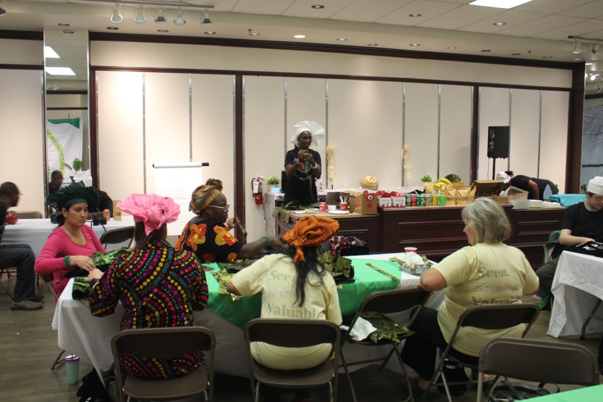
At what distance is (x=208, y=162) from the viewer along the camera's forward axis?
25.4 ft

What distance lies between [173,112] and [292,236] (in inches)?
223

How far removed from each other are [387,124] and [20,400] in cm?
693

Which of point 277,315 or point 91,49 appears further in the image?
point 91,49

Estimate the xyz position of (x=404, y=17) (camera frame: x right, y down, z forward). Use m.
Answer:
(1.46, -2.59, 6.99)

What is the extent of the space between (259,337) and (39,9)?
5768mm

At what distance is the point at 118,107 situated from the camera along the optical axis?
290 inches

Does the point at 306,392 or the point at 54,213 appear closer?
the point at 306,392

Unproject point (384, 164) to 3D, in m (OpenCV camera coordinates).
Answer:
(1.44, -0.64, 8.63)

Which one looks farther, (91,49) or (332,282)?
(91,49)

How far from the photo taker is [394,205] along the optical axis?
5.66m

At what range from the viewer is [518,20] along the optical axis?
7148 millimetres

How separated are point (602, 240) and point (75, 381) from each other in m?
4.16

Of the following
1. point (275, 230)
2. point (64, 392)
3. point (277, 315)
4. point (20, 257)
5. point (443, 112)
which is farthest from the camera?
point (443, 112)

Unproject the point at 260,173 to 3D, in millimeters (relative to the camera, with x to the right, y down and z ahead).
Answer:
(-652, -450, 7984)

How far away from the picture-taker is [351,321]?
297 cm

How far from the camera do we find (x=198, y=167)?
7.18 metres

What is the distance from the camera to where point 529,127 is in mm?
9555

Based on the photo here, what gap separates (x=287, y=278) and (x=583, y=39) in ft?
26.9

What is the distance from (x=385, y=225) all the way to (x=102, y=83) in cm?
468

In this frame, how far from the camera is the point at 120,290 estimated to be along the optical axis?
2281mm

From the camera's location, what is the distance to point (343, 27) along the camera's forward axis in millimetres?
7246

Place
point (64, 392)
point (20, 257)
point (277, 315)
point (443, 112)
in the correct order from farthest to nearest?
point (443, 112) > point (20, 257) > point (64, 392) > point (277, 315)
